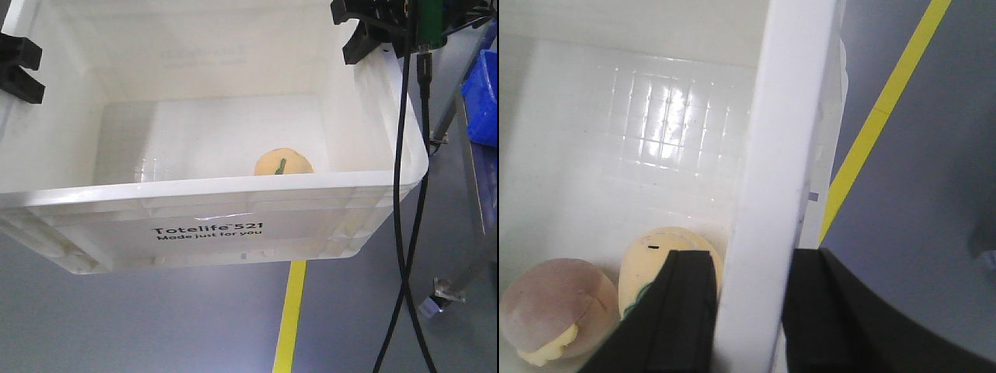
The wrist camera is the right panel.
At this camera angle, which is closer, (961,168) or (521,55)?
(521,55)

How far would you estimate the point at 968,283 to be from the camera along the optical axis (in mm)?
1067

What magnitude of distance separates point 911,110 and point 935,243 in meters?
0.387

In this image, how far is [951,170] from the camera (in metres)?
1.133

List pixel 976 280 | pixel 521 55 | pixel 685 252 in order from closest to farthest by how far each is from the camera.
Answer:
pixel 685 252
pixel 521 55
pixel 976 280

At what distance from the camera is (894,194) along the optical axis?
46.80 inches

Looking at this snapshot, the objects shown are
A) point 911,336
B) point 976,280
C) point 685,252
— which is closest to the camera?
point 911,336

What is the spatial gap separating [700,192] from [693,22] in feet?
0.458

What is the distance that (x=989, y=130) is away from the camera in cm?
107.6

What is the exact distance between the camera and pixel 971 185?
111.2cm

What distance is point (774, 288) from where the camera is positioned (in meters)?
0.088

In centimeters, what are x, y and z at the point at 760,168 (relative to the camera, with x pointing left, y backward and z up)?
(-0.3, -9.0, 0.1)

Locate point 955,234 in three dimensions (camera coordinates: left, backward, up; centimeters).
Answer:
(-58.8, -109.5, -17.1)

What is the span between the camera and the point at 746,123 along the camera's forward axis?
34.5cm

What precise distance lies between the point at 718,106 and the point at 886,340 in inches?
11.20

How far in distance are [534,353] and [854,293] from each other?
0.876ft

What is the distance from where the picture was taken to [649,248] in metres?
0.299

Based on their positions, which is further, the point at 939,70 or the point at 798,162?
the point at 939,70

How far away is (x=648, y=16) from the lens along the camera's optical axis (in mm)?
278

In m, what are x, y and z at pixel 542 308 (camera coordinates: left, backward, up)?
(0.142, -0.268, -0.093)

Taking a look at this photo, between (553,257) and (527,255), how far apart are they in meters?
0.031

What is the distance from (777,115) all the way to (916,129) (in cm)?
113.8

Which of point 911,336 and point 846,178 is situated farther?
point 846,178
